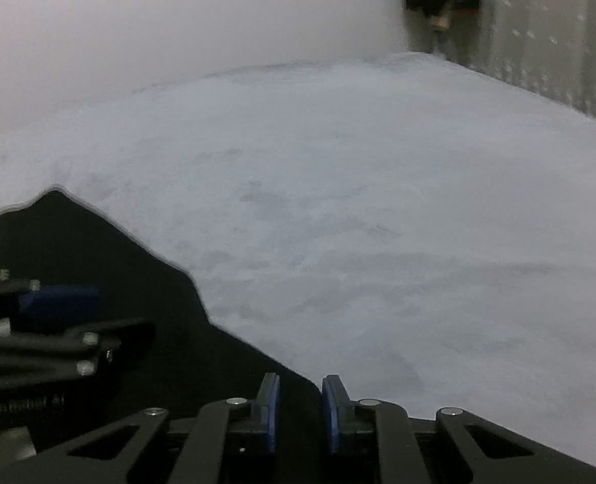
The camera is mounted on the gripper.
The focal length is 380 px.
The distance between the camera and the spot at pixel (530,391) comes out to 0.13 metres.
Looking at the spot at pixel (16,164) and the spot at pixel (112,405), the one further back is the spot at pixel (16,164).
In terms of distance to the camera, between the spot at pixel (448,307) and the spot at pixel (339,258) the larger belongs to the spot at pixel (339,258).
In this photo, of the spot at pixel (494,95) and the spot at pixel (62,59), the more distant one is the spot at pixel (62,59).
The 3D distance between the spot at pixel (448,307) and the spot at pixel (16,164) comes to 0.62 metres.
